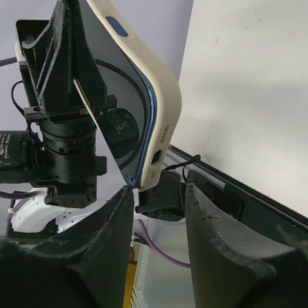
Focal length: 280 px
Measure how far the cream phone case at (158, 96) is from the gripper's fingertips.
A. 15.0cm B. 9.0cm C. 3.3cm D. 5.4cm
D. 5.4cm
